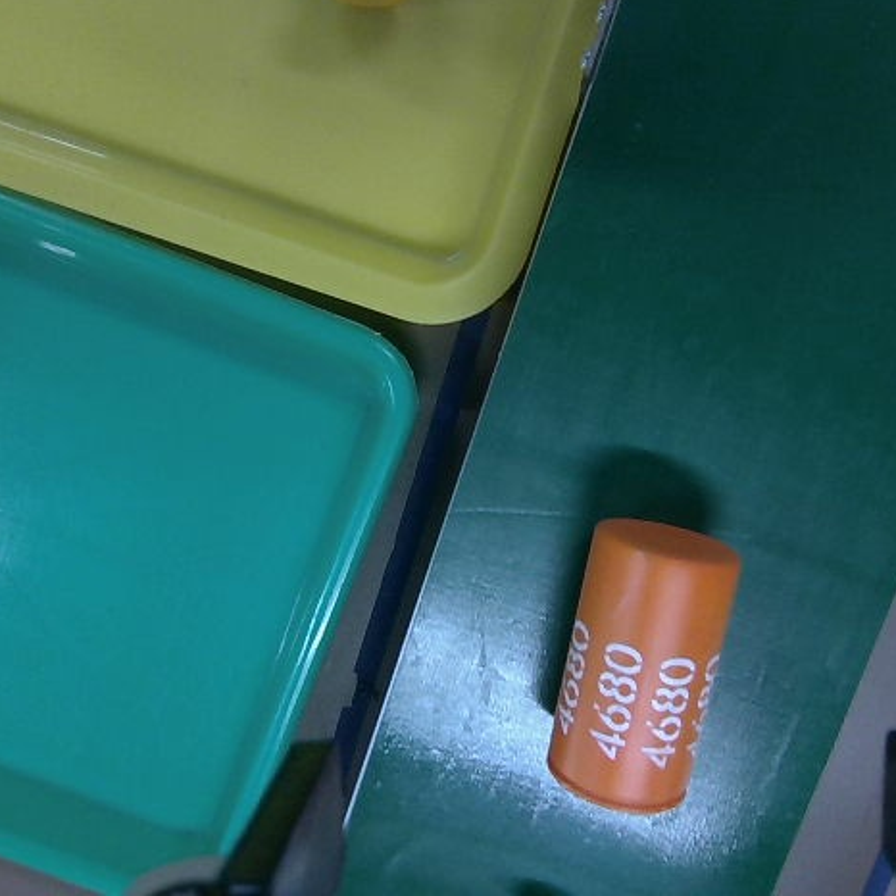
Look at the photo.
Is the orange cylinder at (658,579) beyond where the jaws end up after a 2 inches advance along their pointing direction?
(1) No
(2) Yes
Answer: 2
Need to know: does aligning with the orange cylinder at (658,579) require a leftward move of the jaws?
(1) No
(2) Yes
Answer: 1
